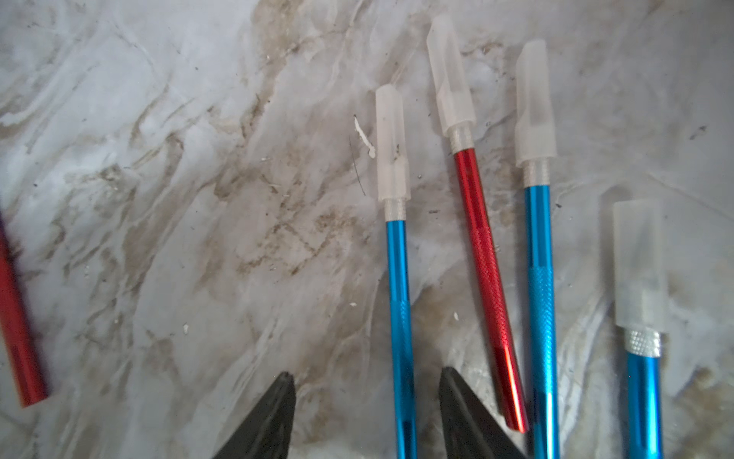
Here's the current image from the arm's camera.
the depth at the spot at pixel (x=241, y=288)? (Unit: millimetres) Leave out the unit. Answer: 112
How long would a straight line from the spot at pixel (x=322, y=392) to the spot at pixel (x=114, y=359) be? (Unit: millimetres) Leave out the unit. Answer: 99
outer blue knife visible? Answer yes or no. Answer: yes
